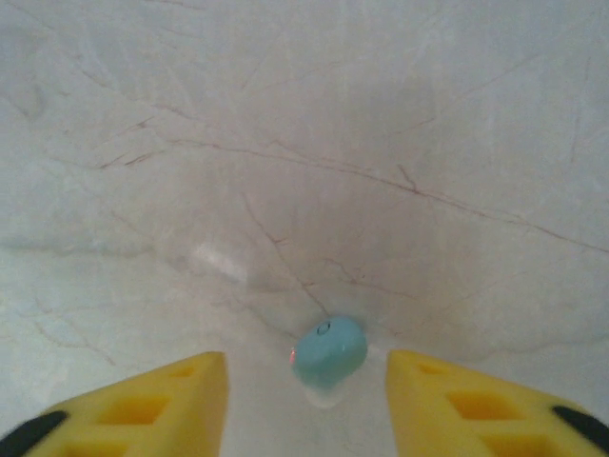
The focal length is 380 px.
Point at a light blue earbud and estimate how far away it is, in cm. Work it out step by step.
Position in the image: (330, 350)
Opposite edges: (300, 378), (361, 326)
Span in pixels = √((361 − 300)² + (378 − 326)²) = 80 px
Physical span ≈ 2.2 cm
Distance from the camera = focal length × physical span / span in pixels = 380 × 2.2 / 80 = 10.5 cm
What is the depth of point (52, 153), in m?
0.112
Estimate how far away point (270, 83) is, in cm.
9.4
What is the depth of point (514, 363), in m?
0.099
